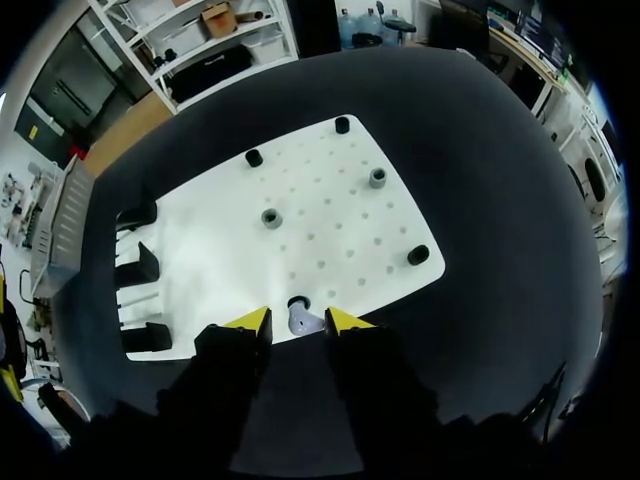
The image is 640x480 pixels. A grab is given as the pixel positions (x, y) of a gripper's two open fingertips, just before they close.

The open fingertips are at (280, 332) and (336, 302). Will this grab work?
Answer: Yes

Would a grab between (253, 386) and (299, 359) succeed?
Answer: No

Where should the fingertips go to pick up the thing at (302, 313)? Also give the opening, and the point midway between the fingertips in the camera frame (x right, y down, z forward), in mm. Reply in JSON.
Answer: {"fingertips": [[280, 329], [329, 296]], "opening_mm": 35, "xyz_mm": [-1, 47, 118]}

